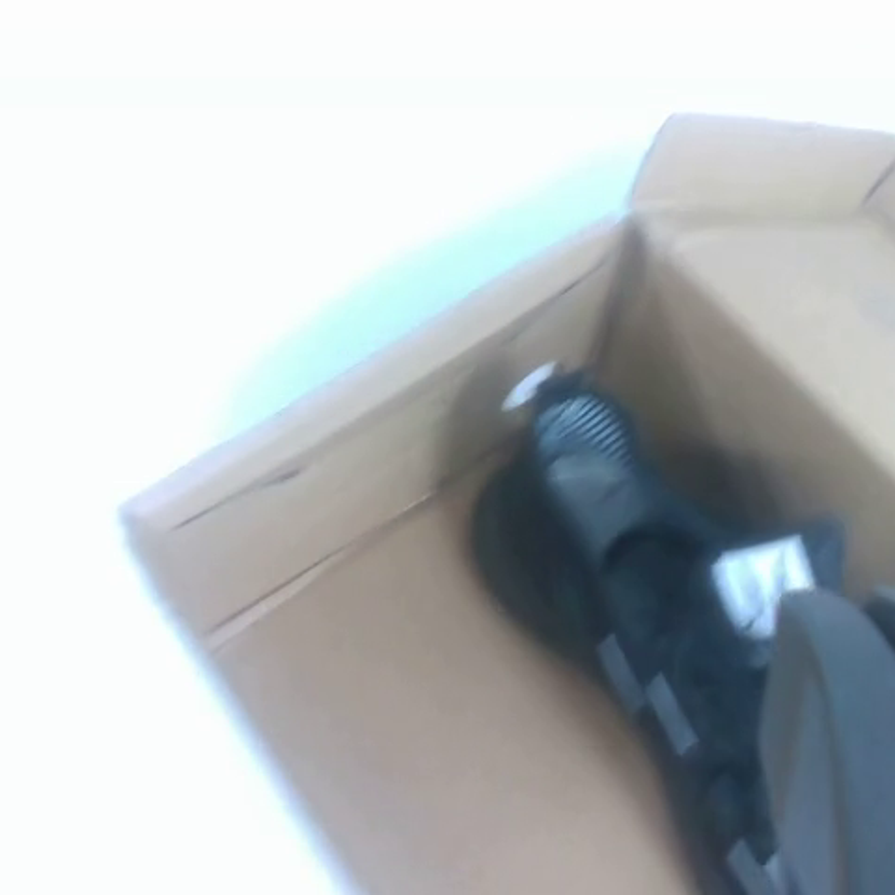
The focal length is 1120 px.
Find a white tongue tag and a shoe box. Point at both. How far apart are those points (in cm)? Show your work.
White tongue tag: at (750, 577), depth ≈ 34.9 cm
Shoe box: at (804, 308), depth ≈ 41.6 cm
Gap in the image plane ≈ 10.0 cm
Depth gap = 41.6 - 34.9 = 6.7 cm
Total distance = sqrt(gap in the image plane^2 + depth gap^2) = sqrt(10.0^2 + 6.7^2) = 12.0 cm
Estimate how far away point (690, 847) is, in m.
0.418
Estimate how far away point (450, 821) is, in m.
0.429
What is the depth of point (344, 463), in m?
0.409
